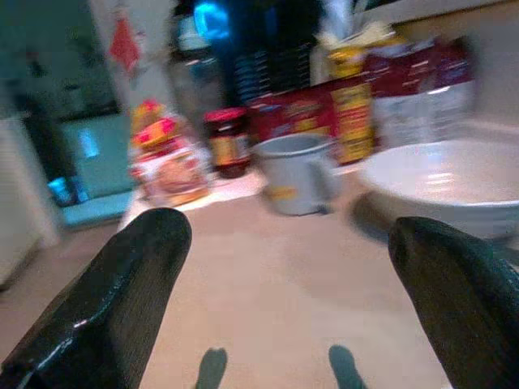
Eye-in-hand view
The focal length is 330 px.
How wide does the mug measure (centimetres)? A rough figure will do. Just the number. 8
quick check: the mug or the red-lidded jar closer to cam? mug
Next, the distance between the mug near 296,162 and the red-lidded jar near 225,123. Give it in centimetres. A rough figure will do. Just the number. 20
